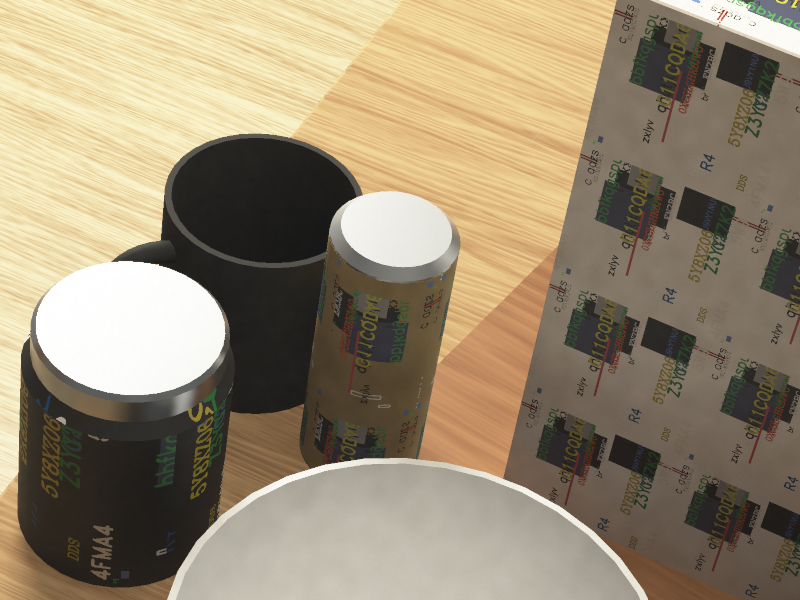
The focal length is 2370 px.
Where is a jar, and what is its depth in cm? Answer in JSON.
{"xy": [123, 422], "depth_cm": 90.4}
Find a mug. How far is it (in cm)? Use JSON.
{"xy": [262, 223], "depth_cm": 108.5}
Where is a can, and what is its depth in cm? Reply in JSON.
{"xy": [378, 329], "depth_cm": 95.3}
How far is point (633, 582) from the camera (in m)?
0.910
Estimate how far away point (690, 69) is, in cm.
85.5
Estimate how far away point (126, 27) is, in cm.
225.8
